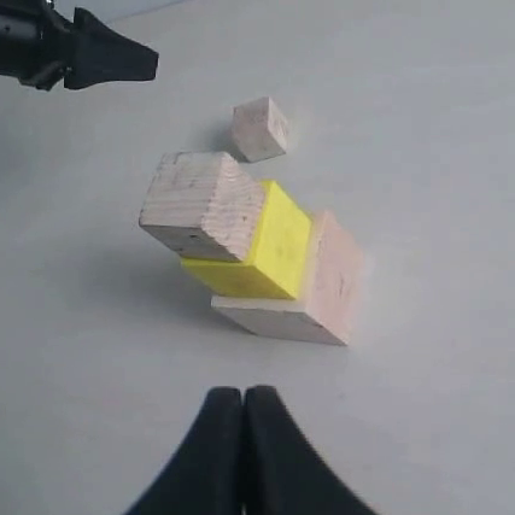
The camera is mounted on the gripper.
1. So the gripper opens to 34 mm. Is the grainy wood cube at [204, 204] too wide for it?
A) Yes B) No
A)
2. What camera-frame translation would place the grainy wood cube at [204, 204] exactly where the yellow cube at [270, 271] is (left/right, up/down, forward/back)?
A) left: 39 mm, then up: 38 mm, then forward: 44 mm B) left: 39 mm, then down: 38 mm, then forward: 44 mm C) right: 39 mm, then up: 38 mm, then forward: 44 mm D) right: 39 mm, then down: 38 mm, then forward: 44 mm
D)
